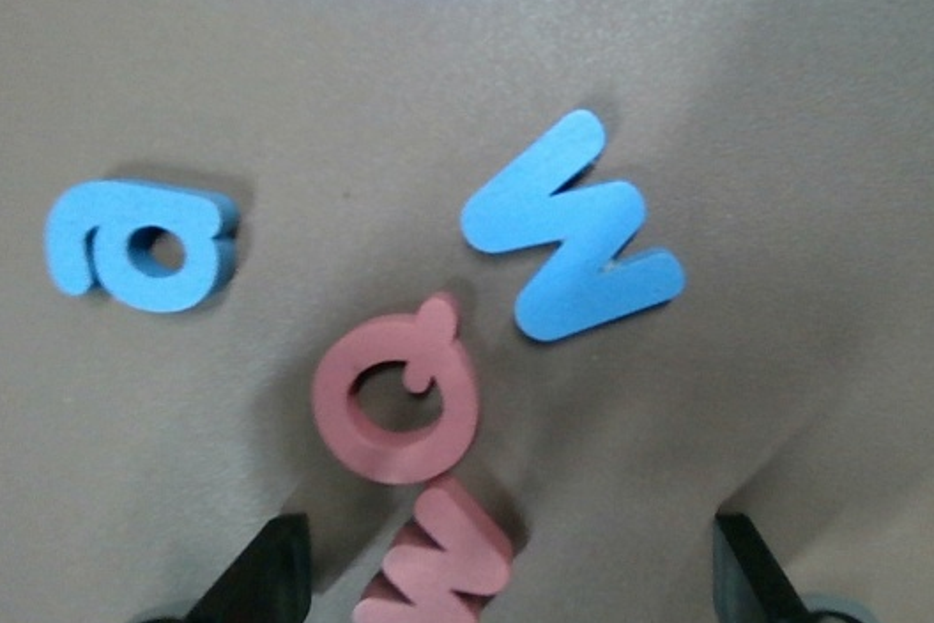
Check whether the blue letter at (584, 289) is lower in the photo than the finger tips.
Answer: No
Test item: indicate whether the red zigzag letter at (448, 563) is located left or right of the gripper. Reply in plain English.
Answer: Left!
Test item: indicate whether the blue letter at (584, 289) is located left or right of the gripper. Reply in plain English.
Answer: Right!
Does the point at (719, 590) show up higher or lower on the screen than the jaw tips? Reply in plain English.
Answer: The point at (719, 590) is lower in the photo.
